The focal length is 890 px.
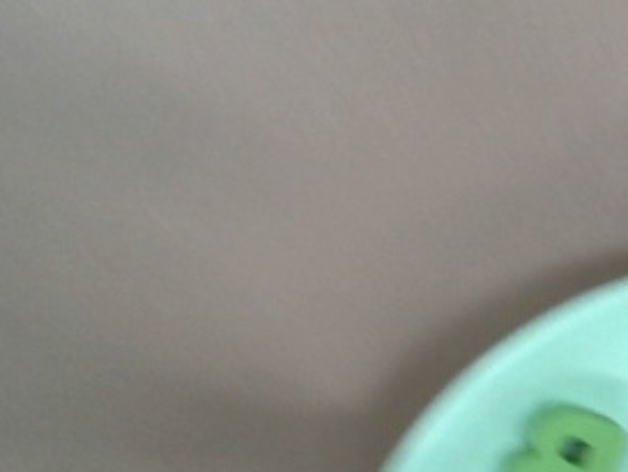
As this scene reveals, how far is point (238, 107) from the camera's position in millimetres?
228

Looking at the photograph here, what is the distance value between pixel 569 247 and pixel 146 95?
0.111 meters

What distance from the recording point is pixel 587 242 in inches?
8.54

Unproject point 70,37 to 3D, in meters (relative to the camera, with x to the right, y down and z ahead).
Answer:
(-0.057, -0.048, 0.234)

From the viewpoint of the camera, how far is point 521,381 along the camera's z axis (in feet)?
0.663

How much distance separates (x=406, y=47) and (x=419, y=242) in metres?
0.048

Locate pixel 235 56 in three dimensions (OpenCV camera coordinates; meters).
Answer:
(-0.018, -0.043, 0.228)

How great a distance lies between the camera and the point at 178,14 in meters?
0.229

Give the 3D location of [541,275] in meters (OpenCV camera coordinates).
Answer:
(0.057, 0.010, 0.219)

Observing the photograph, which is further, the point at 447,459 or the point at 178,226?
the point at 178,226

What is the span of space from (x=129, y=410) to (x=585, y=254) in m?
0.123

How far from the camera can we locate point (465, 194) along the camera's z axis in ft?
0.725

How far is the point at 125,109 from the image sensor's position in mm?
233

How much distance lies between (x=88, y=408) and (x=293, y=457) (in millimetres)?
53

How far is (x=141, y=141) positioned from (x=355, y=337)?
0.071 m

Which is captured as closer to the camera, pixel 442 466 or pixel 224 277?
pixel 442 466

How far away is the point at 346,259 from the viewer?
0.744ft

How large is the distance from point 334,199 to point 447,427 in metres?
0.064

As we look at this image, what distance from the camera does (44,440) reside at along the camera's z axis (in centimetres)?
24.2

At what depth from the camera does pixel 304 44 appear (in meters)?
0.225
